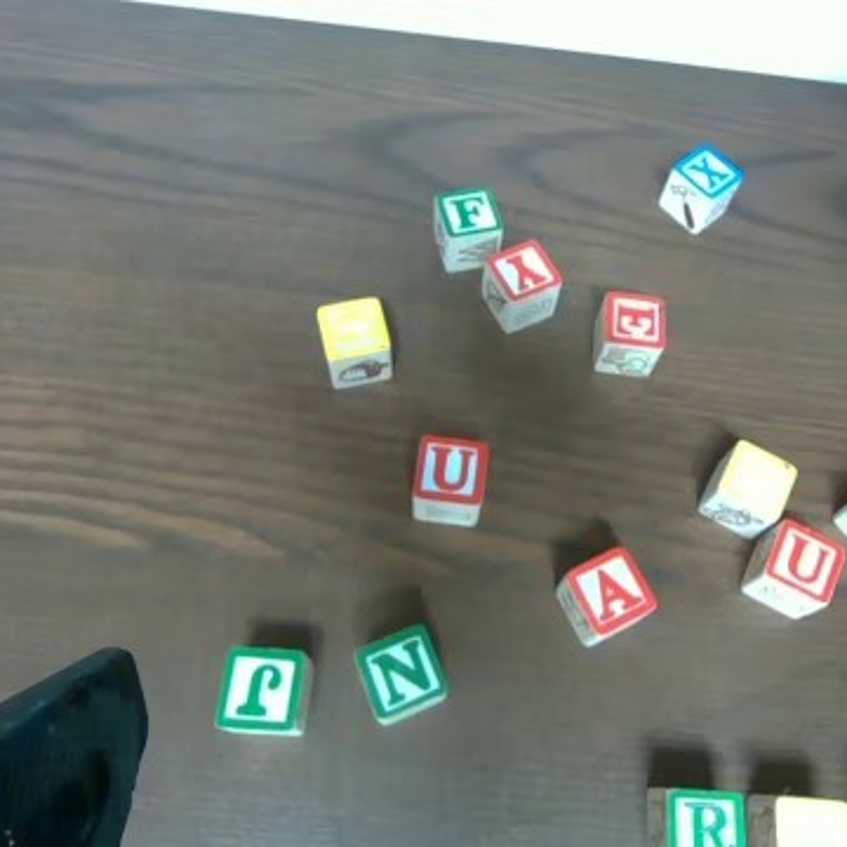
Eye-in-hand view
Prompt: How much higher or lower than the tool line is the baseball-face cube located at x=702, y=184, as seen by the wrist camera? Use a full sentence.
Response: Measured in the wrist cam image, the baseball-face cube located at x=702, y=184's vertical distance from the end effector's aim line is 0.6cm up.

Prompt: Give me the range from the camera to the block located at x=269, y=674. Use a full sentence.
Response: Looking through the camera, the block located at x=269, y=674 is about 29.3cm away.

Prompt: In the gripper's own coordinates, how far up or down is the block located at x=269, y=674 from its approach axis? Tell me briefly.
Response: Shift 14.3cm down.

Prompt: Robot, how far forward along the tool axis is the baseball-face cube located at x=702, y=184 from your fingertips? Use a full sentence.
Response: Along the tool axis, the baseball-face cube located at x=702, y=184 sits beyond the tool tip by 36.6cm.

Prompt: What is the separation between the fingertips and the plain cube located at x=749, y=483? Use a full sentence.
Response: Distance from the claw tips to the plain cube located at x=749, y=483 is estimated at 27.4cm.

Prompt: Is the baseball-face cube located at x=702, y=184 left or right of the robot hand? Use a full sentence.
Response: Horizontally, the baseball-face cube located at x=702, y=184 is offset from the gripper to the right.

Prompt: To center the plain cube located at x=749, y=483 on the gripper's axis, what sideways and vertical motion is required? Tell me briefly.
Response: Go 11.1cm right and 10.3cm down.

